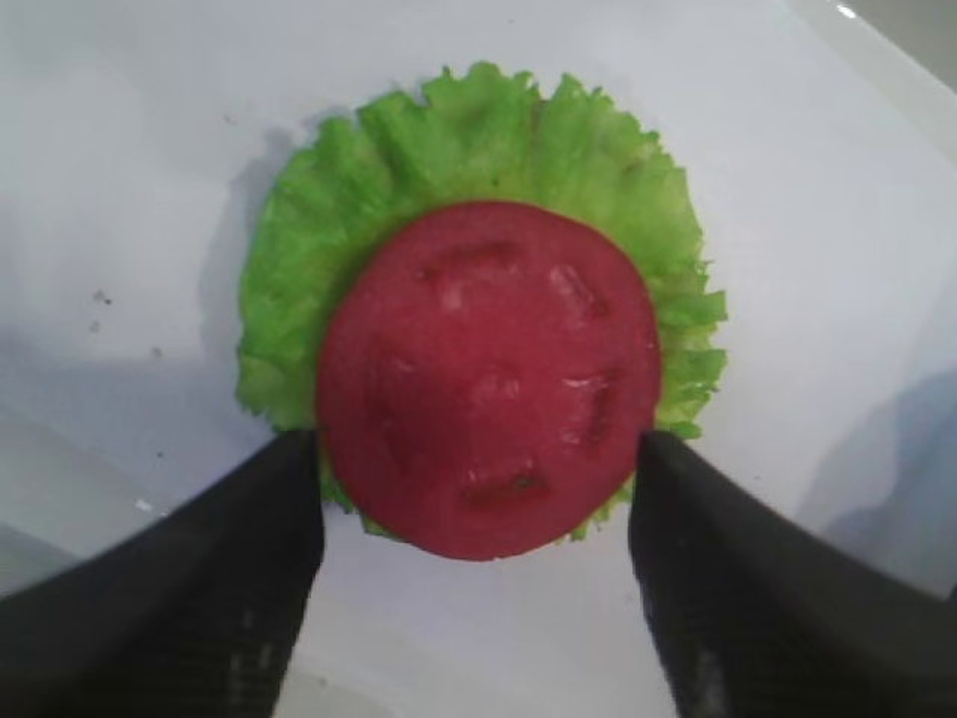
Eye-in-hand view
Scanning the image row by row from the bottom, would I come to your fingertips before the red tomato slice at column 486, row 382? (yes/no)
yes
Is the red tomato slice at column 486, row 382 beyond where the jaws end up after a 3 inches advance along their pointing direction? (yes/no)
no
